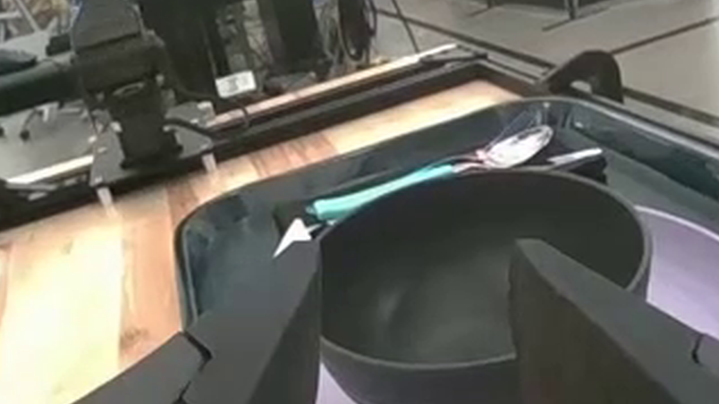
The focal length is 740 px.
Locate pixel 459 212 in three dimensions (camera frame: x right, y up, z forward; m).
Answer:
(0.051, -0.005, 0.383)

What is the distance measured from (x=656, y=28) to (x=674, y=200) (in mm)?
3395

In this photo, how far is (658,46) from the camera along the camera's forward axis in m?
3.404

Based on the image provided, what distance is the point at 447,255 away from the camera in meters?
0.381

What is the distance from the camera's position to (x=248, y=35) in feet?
4.615

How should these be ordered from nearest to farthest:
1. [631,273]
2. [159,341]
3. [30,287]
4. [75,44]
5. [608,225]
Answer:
[631,273] < [608,225] < [159,341] < [30,287] < [75,44]

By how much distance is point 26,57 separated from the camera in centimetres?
123.7

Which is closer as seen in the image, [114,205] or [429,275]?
[429,275]

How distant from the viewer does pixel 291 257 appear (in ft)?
0.322

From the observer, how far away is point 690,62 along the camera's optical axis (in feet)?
10.363

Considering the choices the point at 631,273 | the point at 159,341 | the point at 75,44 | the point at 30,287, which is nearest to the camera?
the point at 631,273

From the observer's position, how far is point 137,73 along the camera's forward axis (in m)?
0.709

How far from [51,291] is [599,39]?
340.0 centimetres

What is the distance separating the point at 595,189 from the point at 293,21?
4.198 feet

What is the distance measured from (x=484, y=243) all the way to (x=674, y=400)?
0.318 meters

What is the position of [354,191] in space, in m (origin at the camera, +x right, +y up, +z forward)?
(-0.004, 0.009, 0.604)

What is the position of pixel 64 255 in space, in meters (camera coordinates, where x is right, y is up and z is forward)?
(-0.257, -0.046, 0.639)

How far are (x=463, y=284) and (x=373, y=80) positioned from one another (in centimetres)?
52.3

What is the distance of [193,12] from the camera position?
120.5 centimetres

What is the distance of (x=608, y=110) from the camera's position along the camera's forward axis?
0.613 m

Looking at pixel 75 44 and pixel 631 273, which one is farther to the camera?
pixel 75 44

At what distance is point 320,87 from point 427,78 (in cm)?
13.5

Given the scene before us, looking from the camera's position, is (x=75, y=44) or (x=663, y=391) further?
(x=75, y=44)
